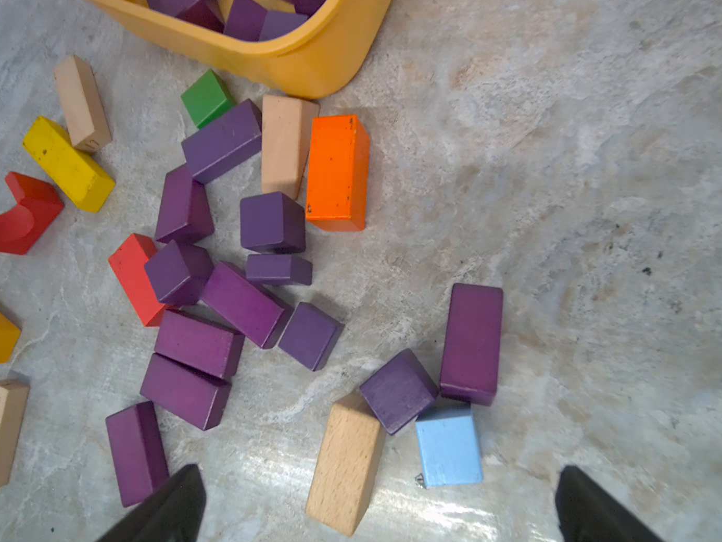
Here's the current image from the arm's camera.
**In the camera's view, which way, right or left, should the purple brick @ column 470, row 359 be pushed to move it away from the gripper?**
right

**Nudging the purple brick @ column 470, row 359 so it sits nearer the image's vertical centre line means moving it which way, right or left?**
left

